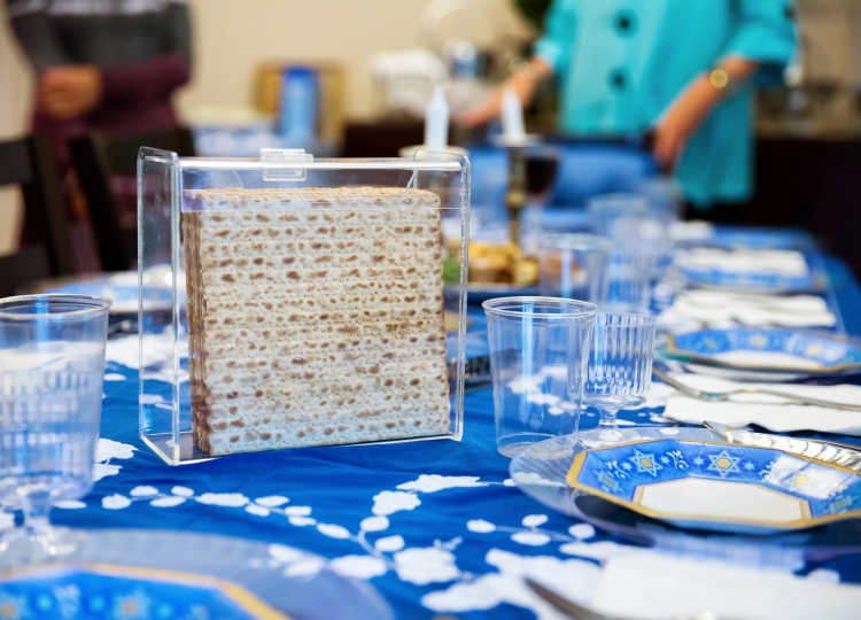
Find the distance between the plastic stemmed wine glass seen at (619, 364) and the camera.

108.6 cm

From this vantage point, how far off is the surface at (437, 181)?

108.0 cm

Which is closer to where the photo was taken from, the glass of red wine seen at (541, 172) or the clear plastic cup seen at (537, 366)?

The clear plastic cup

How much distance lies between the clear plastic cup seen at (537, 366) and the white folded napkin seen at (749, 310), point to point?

57.5 cm

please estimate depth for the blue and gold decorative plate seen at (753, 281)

170.4 cm

